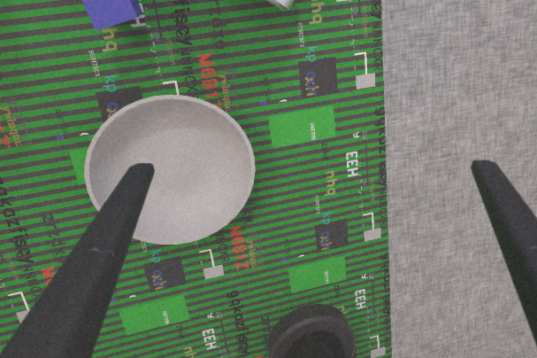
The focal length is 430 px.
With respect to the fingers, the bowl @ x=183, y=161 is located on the left.
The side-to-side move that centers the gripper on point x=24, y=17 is 194mm to the left.
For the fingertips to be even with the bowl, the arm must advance 165mm.
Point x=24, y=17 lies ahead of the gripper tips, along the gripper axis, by 185mm.
